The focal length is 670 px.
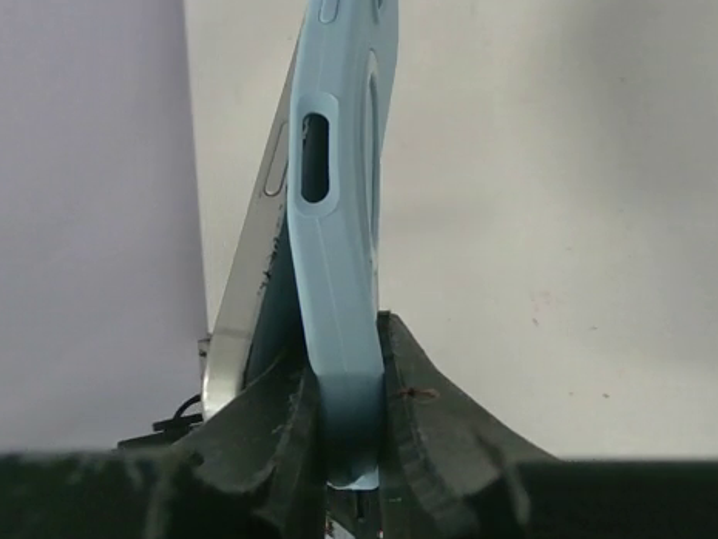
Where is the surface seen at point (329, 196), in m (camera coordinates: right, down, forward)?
(-0.005, -0.012, 0.113)

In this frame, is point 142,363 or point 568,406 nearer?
point 568,406

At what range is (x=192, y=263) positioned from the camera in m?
0.843

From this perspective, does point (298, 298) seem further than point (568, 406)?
No

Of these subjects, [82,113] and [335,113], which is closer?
[335,113]

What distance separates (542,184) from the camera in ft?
1.008

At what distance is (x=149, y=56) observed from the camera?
797mm

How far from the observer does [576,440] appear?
302 mm

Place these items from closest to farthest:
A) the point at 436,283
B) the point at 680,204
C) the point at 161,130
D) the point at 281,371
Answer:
the point at 281,371
the point at 680,204
the point at 436,283
the point at 161,130

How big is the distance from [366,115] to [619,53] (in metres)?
0.182

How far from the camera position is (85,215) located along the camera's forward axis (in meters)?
0.775

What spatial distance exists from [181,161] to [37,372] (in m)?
0.298

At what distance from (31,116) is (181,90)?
175 mm

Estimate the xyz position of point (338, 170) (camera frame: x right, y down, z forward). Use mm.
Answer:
(-3, -17, 114)

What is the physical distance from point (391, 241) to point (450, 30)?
13.5 centimetres

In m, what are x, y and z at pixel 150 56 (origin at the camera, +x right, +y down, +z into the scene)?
(-0.254, -0.259, 0.798)

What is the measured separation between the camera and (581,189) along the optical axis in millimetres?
287

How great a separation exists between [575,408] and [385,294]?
0.540ft

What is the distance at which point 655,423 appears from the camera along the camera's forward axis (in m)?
0.265

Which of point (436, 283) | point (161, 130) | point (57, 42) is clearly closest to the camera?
point (436, 283)

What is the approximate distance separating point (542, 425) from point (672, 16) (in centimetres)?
18.8

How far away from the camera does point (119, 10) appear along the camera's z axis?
777 millimetres

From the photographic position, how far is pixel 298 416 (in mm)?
88
